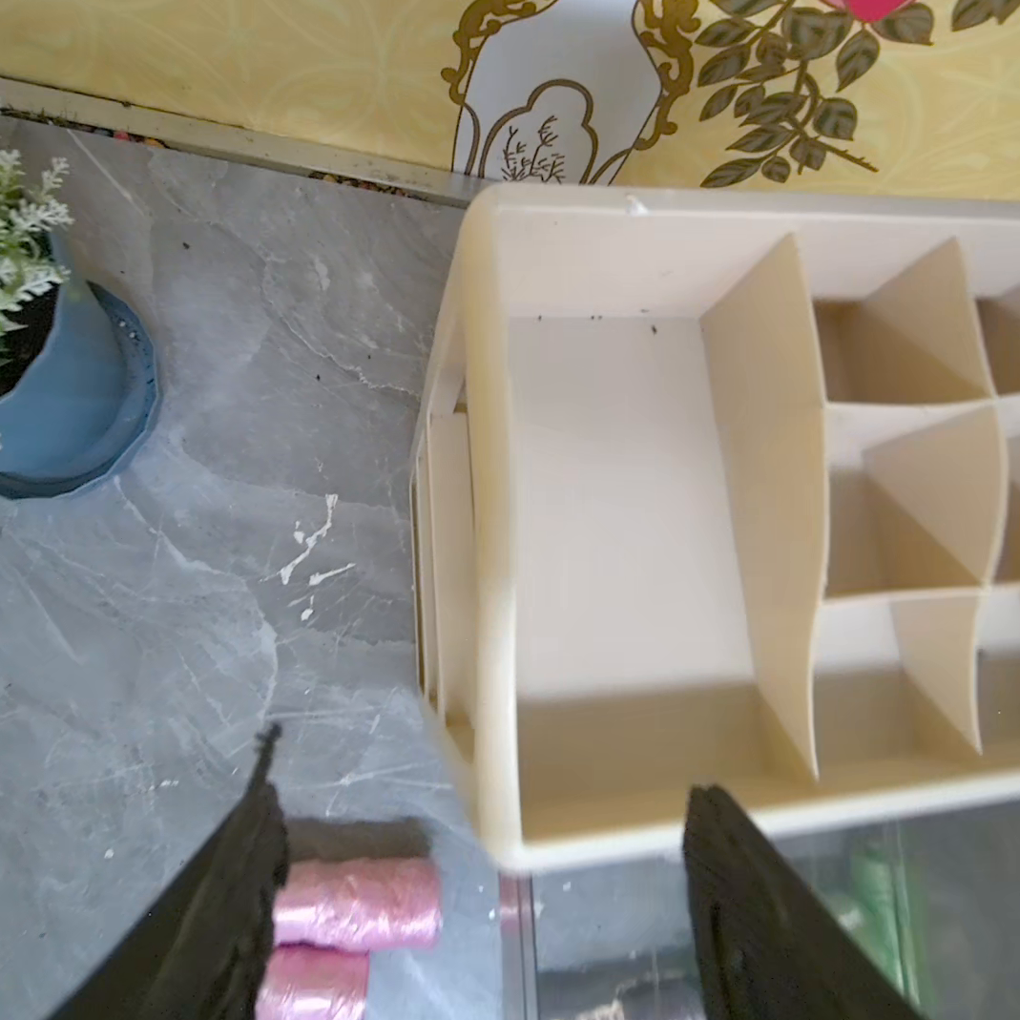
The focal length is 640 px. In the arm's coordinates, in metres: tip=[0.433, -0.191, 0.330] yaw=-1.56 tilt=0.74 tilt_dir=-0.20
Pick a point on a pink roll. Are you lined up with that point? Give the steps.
Pink roll: pixel (366, 904)
Spot straight below the gripper: (380, 682)
Gap right in the image ≈ -0.005 m
Gap up in the image ≈ -0.104 m
Image right, in the arm's axes = (cos(yaw), sin(yaw)) = (cos(-1.56), sin(-1.56)) = (0.011, -1.000)
Image up, in the arm's axes = (-sin(yaw), cos(yaw)) = (1.000, 0.011)
Move = gap right × image right + gap up × image up = -0.005 × (0.011, -1.000) + (-0.104) × (1.000, 0.011) = (-0.104, 0.004) m
Target = tip + move = (0.433, -0.191) + (-0.104, 0.004) = (0.329, -0.187) m
Length of the move = √((-0.104)² + 0.004²) = 0.104 m
Lined up (within 0.02 m)? 0.104 ≥ 0.02, so no
